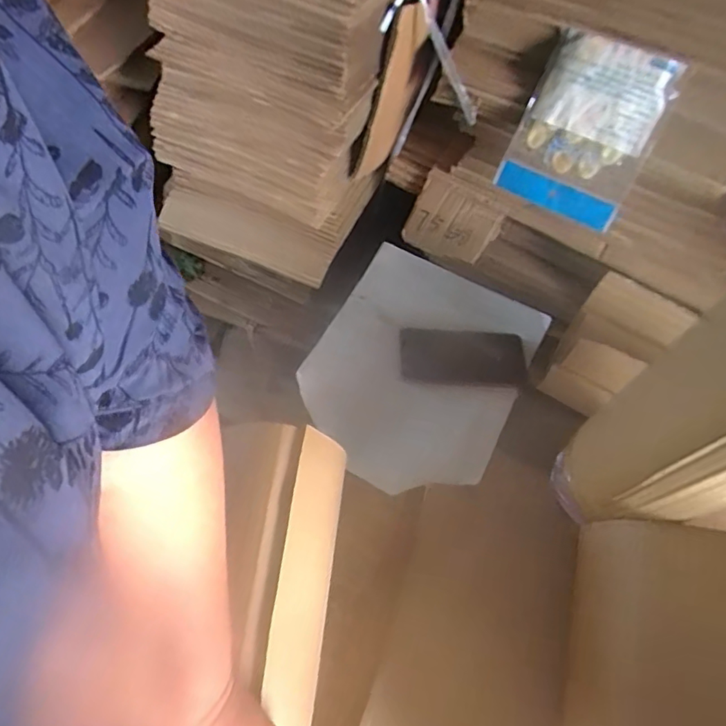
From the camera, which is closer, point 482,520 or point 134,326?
point 134,326

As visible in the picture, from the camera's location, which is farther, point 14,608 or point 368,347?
point 368,347

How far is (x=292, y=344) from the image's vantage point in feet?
2.996

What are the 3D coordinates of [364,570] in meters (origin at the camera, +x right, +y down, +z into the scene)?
(0.002, 0.227, 0.582)

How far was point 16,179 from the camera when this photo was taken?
157mm

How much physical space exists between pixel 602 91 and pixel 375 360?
38.0 cm

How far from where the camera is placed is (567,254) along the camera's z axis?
26.37 inches

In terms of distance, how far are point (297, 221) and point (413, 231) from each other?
160mm

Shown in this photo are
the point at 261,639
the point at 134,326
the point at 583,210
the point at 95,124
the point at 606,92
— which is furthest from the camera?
the point at 583,210

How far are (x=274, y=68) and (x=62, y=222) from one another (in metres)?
0.514

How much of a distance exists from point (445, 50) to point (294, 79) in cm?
17.0

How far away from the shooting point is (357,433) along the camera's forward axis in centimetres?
64.4

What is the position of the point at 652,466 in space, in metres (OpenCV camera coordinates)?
(0.230, 0.082, 0.423)

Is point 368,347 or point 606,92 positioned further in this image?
point 368,347

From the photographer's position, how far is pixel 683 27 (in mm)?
440

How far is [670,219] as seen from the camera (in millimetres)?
576

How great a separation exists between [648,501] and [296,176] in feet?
1.750

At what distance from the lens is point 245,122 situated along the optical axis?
67.0 cm

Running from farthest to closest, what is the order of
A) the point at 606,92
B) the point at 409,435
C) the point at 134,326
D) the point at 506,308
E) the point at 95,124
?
1. the point at 506,308
2. the point at 409,435
3. the point at 606,92
4. the point at 134,326
5. the point at 95,124

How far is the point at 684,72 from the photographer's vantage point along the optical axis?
479 millimetres

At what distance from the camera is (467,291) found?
2.373ft

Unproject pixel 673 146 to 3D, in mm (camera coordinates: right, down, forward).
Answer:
(303, -210, 518)

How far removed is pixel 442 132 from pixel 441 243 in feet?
0.464
